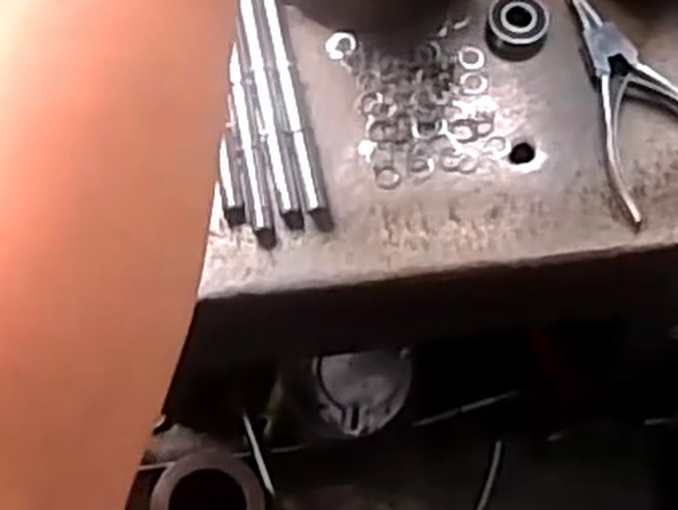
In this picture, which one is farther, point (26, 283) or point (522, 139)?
point (522, 139)

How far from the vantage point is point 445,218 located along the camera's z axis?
0.528 m

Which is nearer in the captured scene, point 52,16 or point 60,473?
point 60,473

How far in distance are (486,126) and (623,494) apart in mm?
490

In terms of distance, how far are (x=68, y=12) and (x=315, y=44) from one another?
315 millimetres

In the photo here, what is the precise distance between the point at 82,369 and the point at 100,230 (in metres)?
0.034

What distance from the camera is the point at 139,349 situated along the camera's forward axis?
0.261 m

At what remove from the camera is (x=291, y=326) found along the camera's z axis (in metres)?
0.893

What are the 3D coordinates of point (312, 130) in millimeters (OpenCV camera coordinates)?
(-14, -68, 544)

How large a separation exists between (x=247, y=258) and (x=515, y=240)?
0.141 metres

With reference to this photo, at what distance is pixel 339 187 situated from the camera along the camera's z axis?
534 millimetres

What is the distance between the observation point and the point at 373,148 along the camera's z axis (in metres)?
0.542

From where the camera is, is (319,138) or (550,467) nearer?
(319,138)

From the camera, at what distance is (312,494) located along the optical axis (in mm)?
910

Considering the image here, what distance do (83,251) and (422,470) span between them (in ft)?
2.293

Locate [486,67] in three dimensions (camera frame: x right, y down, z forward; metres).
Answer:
(0.083, -0.105, 0.560)

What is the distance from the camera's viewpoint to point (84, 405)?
0.792 feet

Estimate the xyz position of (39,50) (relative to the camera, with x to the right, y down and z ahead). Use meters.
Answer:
(-0.077, -0.053, 0.256)

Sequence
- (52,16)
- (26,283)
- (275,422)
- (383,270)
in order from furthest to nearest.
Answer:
1. (275,422)
2. (383,270)
3. (52,16)
4. (26,283)

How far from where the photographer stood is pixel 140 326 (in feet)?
0.853

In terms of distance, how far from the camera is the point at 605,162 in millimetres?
539

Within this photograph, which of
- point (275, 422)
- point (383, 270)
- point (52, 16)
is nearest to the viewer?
point (52, 16)

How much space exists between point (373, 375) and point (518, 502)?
175 millimetres
